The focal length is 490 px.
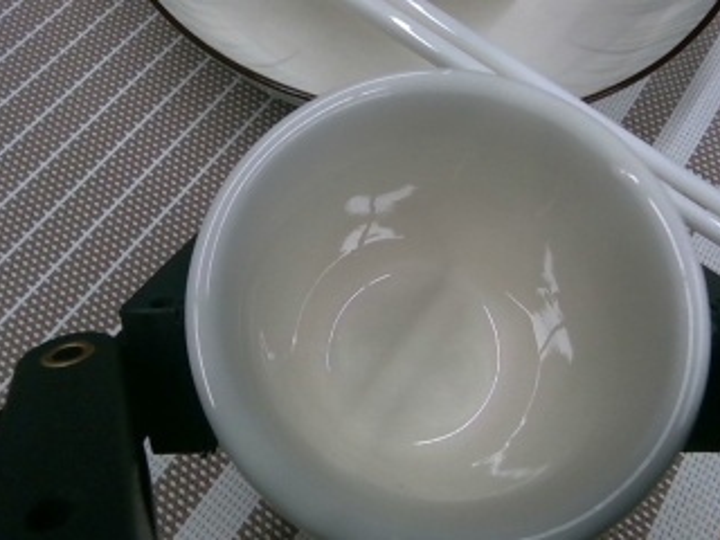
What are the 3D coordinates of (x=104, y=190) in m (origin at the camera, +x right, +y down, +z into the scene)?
(-0.073, -0.023, 0.145)

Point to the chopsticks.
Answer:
(662, 167)

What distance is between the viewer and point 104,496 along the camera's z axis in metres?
0.049

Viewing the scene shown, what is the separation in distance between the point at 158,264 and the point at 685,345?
0.406 ft

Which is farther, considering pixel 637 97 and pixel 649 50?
pixel 637 97

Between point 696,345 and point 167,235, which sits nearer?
point 696,345

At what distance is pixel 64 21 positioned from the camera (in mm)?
167

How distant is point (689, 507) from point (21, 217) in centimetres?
19.2

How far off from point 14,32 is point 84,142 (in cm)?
5.1

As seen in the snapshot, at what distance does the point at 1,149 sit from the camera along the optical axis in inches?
5.93

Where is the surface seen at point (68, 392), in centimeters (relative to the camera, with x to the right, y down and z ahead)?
(-3.7, 1.5, 6.4)

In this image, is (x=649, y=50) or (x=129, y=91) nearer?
(x=649, y=50)

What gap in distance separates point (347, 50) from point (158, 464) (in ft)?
0.402

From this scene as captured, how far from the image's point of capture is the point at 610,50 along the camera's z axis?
14.0 centimetres

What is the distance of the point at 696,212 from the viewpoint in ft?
0.322

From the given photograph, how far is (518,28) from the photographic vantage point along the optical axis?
15.4cm

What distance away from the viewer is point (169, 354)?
0.247ft

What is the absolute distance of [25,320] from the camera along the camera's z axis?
13.3cm

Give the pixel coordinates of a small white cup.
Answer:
[444, 304]
